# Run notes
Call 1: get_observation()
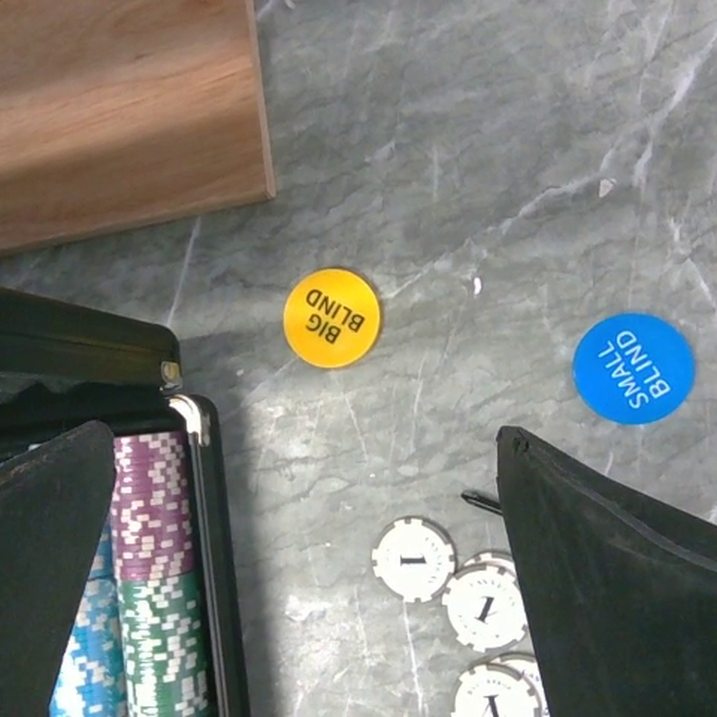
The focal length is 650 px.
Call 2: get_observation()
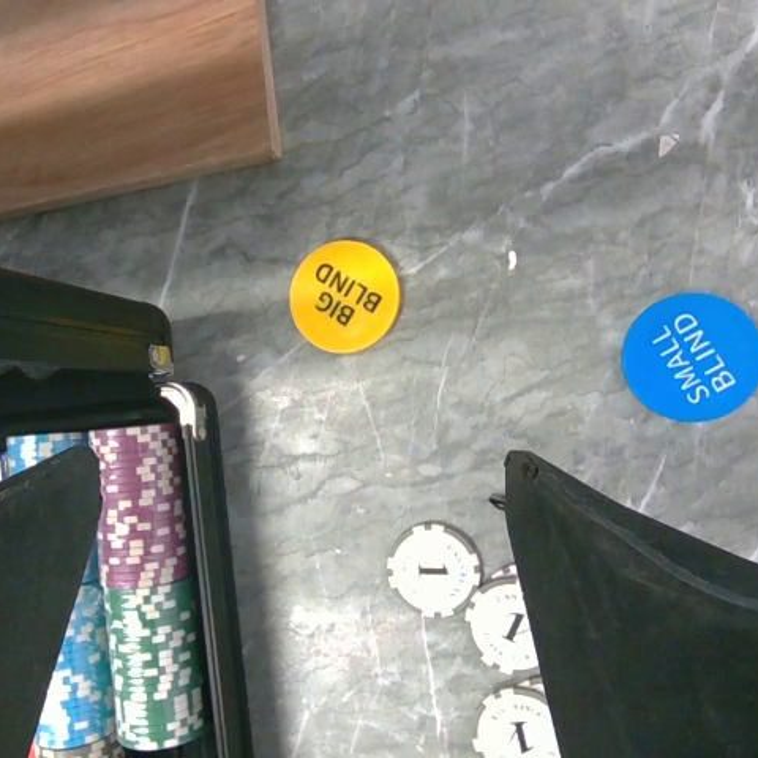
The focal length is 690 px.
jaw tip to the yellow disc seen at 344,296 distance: 16.5 cm.
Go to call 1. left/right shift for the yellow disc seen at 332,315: Right: 0.8 cm.
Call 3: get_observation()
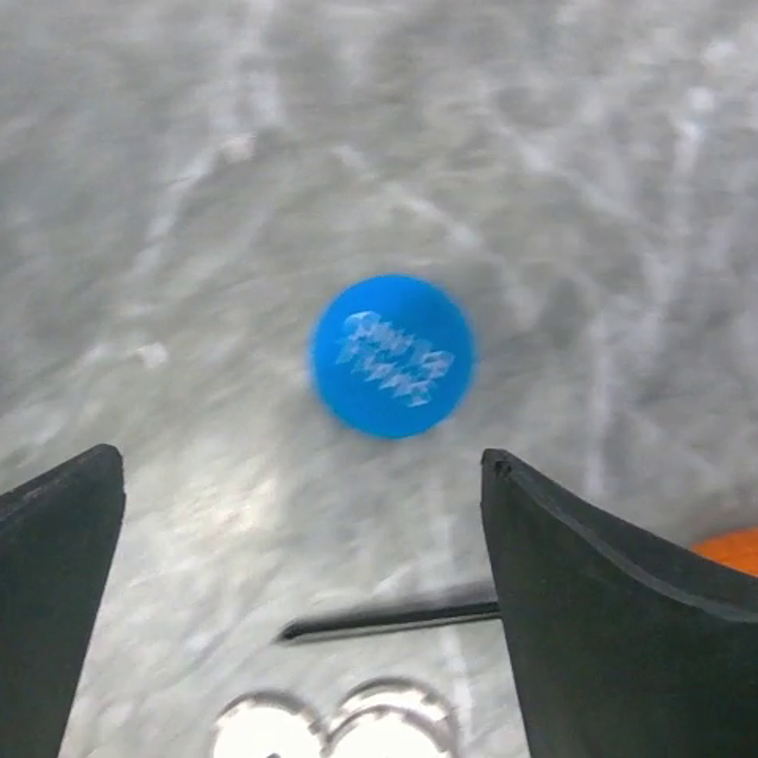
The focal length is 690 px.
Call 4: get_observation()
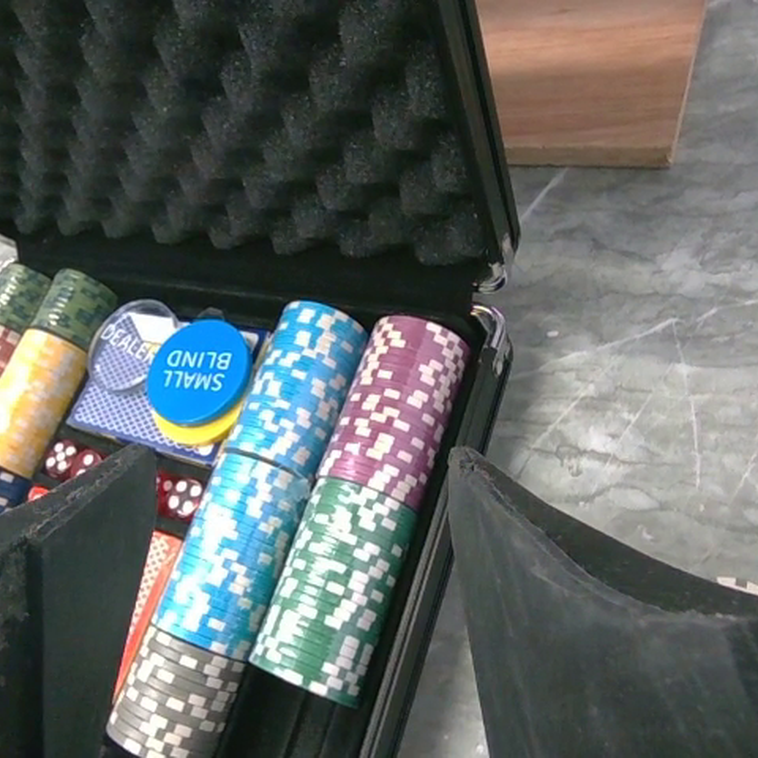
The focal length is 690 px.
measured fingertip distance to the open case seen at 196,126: 16.4 cm.
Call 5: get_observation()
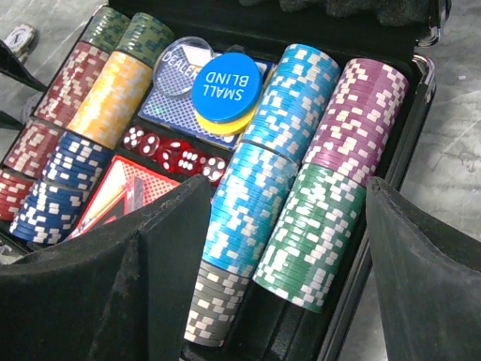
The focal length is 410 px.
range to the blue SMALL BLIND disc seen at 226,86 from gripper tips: 13.4 cm.
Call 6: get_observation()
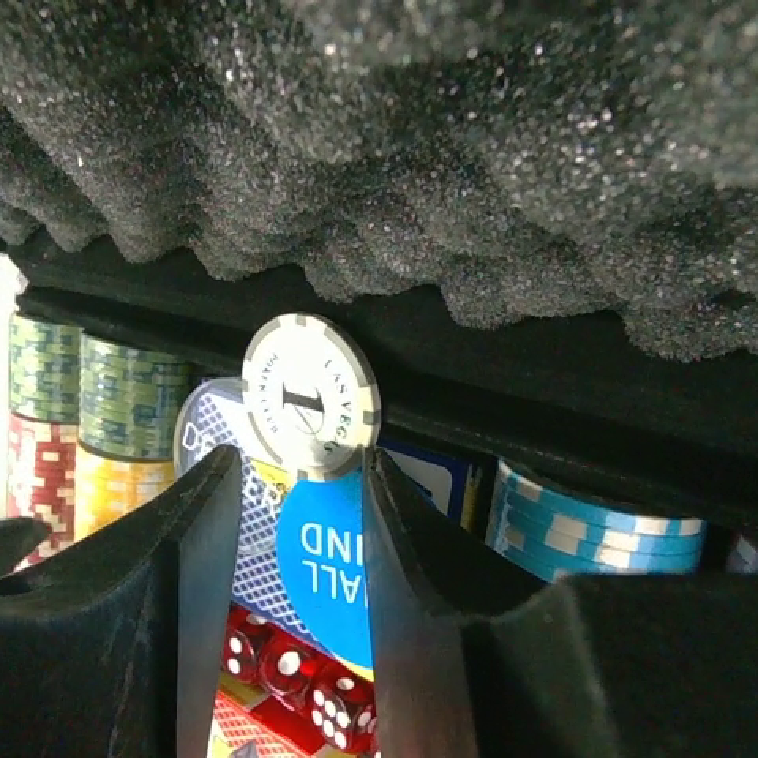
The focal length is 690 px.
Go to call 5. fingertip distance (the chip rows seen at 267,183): 7.9 cm.
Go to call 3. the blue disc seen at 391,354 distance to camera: 21.2 cm.
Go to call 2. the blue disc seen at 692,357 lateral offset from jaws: Right: 14.8 cm.
